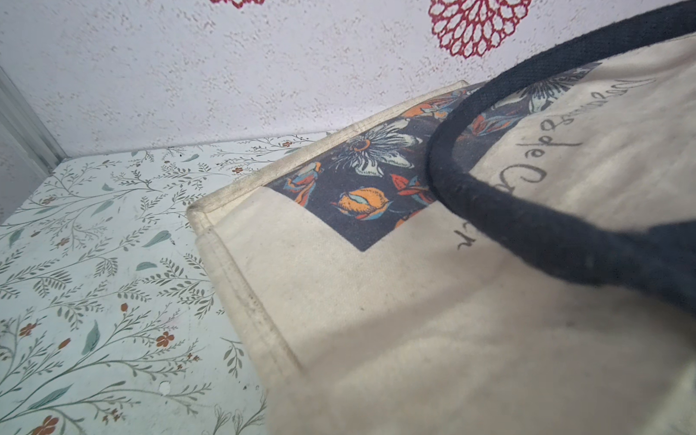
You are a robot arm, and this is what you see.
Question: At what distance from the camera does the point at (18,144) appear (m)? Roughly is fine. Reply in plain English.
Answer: Estimated at 0.46 m.

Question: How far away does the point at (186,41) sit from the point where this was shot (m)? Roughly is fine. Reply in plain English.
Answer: Its depth is about 0.45 m.

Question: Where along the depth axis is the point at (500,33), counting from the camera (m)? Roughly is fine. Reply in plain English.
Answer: 0.48 m from the camera.

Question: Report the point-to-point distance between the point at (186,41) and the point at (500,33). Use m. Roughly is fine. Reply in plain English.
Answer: Straight line: 0.49 m.

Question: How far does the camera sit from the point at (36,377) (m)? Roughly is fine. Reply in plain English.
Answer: It's roughly 0.24 m from the lens.

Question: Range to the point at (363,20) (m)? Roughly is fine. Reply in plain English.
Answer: 0.45 m, roughly.

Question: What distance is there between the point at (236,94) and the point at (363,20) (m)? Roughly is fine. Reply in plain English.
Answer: 0.23 m

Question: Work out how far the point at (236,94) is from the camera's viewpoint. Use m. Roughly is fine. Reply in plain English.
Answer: 0.50 m or so.

